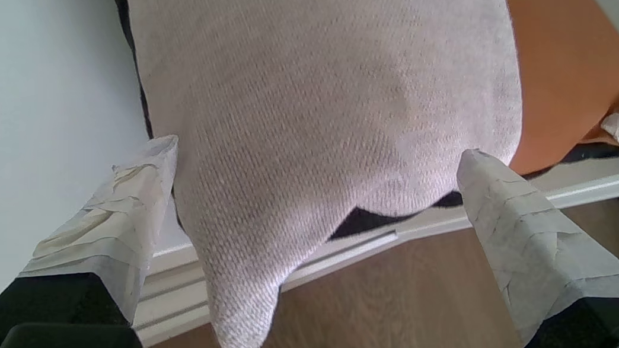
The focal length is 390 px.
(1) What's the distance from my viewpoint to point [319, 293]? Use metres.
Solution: Point [319, 293] is at a depth of 0.869 metres.
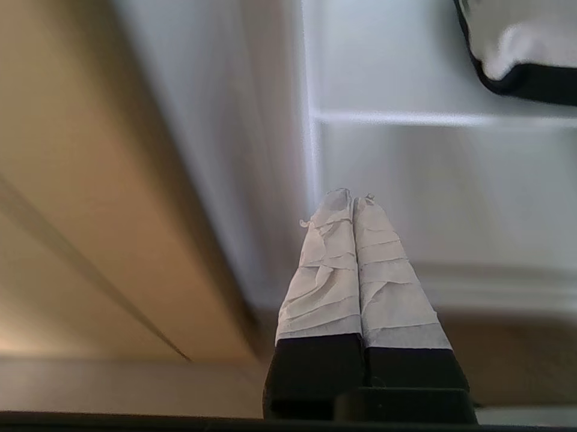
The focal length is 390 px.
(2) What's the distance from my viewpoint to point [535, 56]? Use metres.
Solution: Point [535, 56] is at a depth of 0.467 metres.
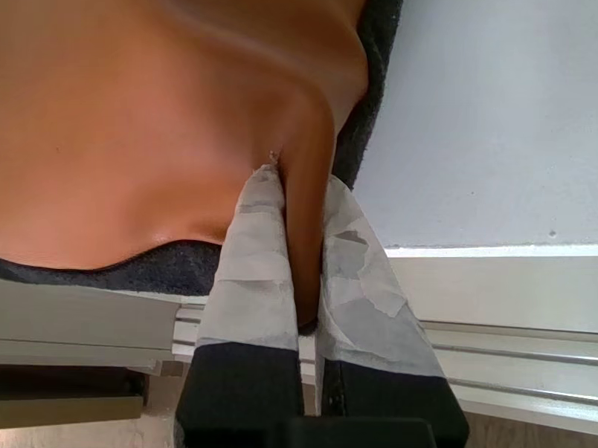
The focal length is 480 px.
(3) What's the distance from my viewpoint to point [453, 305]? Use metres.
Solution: Point [453, 305] is at a depth of 0.632 metres.
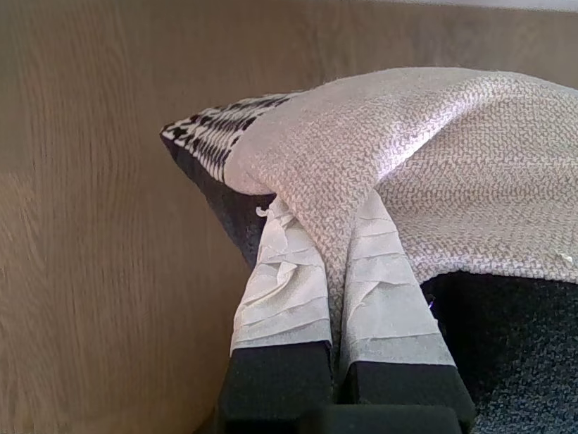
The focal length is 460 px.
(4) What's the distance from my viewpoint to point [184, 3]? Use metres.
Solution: Point [184, 3] is at a depth of 0.621 metres.
